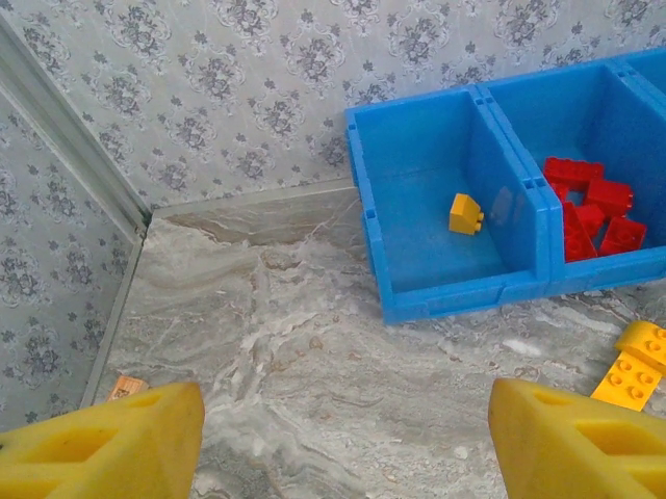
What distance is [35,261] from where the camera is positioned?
0.442m

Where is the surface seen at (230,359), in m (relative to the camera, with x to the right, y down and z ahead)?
(-0.113, 0.114, 0.427)

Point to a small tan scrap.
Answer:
(127, 387)

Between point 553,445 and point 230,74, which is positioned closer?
point 553,445

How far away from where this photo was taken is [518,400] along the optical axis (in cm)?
7.8

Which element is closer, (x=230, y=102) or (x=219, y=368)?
(x=219, y=368)

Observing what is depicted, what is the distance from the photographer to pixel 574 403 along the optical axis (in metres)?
0.075

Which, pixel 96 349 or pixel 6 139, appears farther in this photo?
pixel 96 349

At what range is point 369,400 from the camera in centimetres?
37.7

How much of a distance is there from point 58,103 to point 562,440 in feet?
1.902

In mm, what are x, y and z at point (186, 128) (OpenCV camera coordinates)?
(-193, -155, 518)

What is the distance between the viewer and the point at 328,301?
17.74 inches

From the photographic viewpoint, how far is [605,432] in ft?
0.228

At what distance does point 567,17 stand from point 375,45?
8.21 inches

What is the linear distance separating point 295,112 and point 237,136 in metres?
0.083

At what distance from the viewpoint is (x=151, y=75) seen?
46.2 cm

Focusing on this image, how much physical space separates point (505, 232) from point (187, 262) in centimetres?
37.9

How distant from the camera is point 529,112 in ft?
1.585
